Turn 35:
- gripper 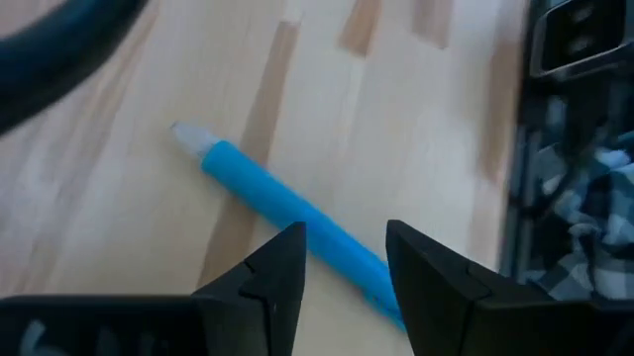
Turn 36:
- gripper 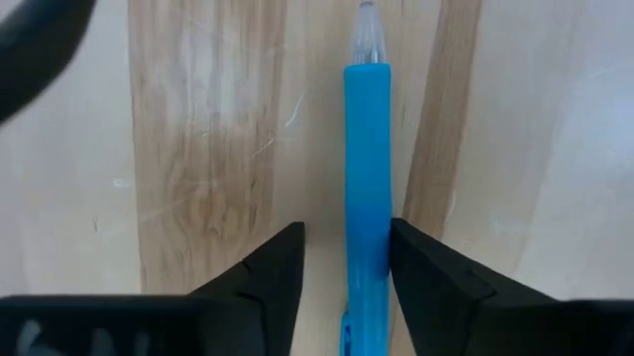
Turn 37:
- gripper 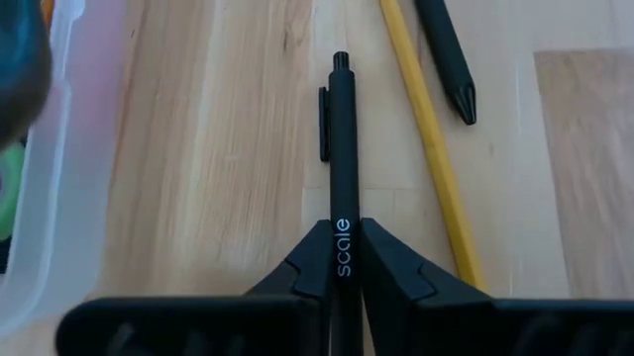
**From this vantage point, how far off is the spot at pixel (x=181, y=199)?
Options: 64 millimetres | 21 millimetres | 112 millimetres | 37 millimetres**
112 millimetres

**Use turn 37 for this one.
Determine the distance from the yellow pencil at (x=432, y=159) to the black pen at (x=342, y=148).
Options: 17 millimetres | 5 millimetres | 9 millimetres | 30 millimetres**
30 millimetres

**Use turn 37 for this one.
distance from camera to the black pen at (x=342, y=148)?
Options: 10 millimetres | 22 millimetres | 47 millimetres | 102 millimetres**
102 millimetres

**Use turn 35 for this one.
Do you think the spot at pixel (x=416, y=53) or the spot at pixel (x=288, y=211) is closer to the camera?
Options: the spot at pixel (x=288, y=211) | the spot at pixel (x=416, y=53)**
the spot at pixel (x=288, y=211)

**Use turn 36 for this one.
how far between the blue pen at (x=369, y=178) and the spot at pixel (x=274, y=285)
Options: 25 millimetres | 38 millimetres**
38 millimetres

